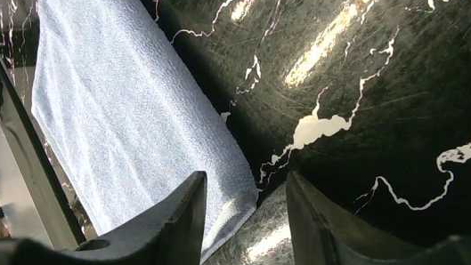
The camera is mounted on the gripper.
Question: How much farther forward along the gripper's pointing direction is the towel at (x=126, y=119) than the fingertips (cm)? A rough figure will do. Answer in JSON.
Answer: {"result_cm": 8}

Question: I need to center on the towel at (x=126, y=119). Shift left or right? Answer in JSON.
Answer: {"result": "left"}

